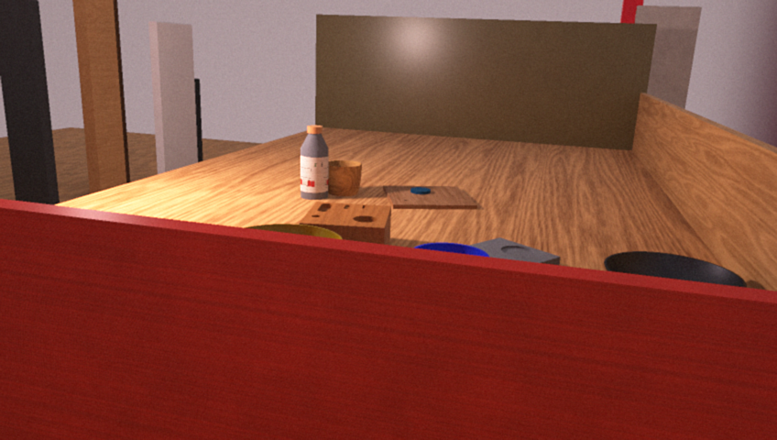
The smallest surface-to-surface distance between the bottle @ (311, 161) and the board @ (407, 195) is 123mm.
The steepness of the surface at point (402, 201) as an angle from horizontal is 2 deg.
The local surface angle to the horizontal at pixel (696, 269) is 55 deg.
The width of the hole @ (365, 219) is 37mm.
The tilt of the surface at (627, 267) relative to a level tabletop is 51 deg.
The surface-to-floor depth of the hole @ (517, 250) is 4mm.
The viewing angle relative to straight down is 75 deg.
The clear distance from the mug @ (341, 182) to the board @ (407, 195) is 55mm.
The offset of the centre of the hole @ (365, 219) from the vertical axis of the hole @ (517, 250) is 228mm.
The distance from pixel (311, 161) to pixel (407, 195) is 208mm.
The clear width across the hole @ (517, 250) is 49mm.
